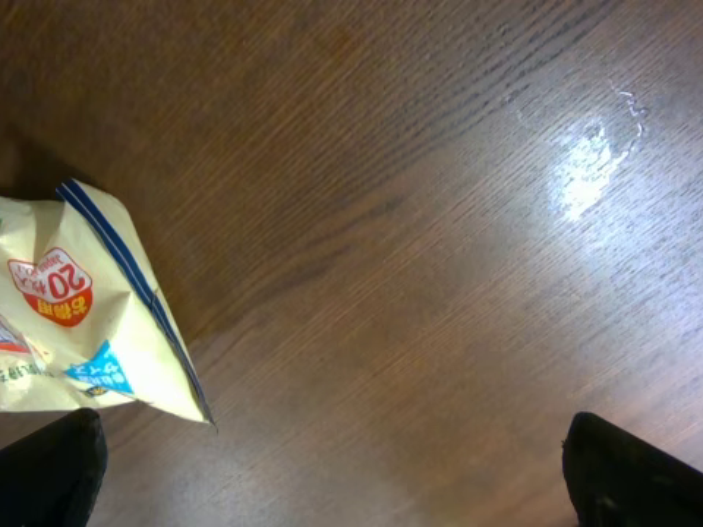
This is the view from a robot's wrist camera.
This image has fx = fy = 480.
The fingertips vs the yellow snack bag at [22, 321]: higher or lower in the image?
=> In the image, the fingertips appear lower than the yellow snack bag at [22, 321].
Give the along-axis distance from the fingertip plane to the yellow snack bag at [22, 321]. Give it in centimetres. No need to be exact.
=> The yellow snack bag at [22, 321]: 9 cm.
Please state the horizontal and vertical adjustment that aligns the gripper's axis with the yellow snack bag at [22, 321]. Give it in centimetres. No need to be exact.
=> Go 13 cm to the left and 3 cm down.
